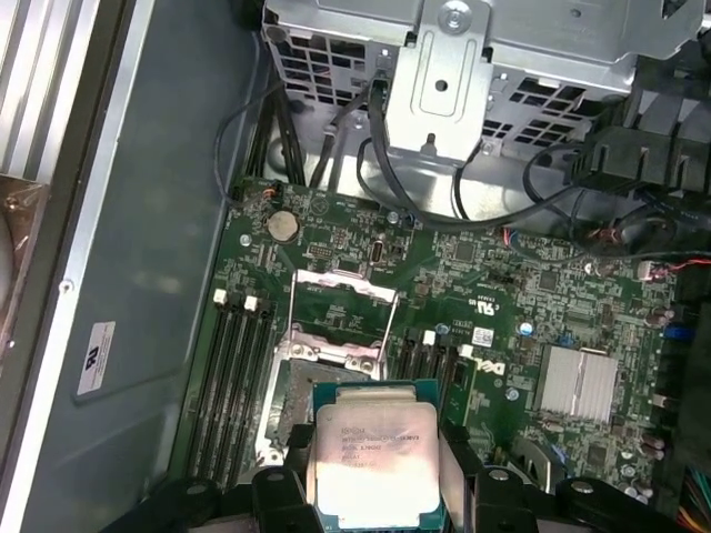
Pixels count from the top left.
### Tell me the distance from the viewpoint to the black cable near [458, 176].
303 millimetres

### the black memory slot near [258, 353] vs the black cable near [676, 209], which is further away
The black memory slot

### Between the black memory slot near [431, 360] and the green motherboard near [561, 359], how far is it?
83 millimetres

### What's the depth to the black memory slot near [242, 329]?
292 millimetres

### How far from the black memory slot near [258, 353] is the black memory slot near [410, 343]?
99 millimetres

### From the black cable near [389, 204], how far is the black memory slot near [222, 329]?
138 millimetres

